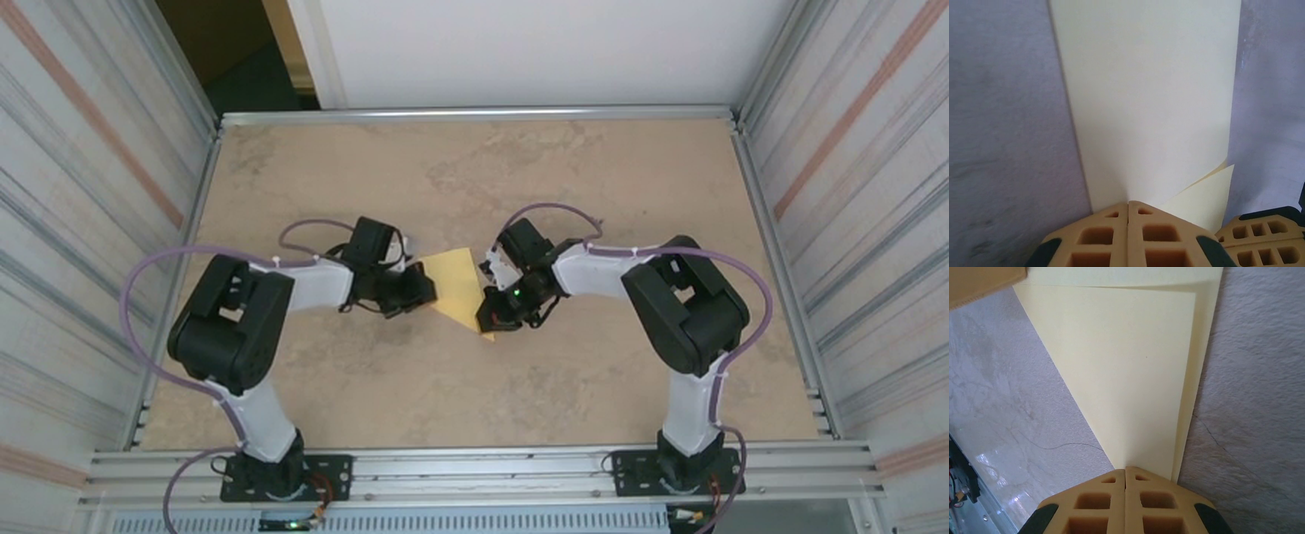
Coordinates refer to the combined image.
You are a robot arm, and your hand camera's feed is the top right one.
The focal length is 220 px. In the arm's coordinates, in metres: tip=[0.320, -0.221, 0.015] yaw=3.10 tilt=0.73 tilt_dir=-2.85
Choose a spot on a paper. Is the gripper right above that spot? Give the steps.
Paper: pixel (1149, 100)
Going straight down, the gripper lands at: (1125, 210)
Offset right in the picture ~ 0.010 m
Offset up in the picture ~ 0.047 m
Picture right, in the arm's axes = (cos(yaw), sin(yaw)) = (cos(3.10), sin(3.10)) = (-0.999, 0.042)
Picture up, in the arm's axes = (-sin(yaw), cos(yaw)) = (-0.042, -0.999)
Move = offset right * picture right + offset up * picture up = 0.010 * (-0.999, 0.042) + 0.047 * (-0.042, -0.999) = (-0.012, -0.047) m
Goal = tip + move = (0.320, -0.221) + (-0.012, -0.047) = (0.308, -0.268) m
Length of the move = sqrt((-0.012)**2 + (-0.047)**2) = 0.049 m
Lined up (within 0.02 m)? 0.049 >= 0.02, so no
